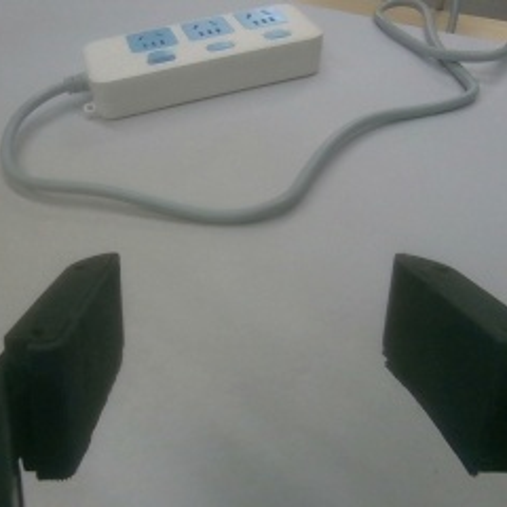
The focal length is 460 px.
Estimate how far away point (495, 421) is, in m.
0.069
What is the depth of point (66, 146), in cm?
30.2
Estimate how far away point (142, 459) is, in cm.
16.4
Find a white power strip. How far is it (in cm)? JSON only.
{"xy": [167, 66], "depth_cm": 30.4}
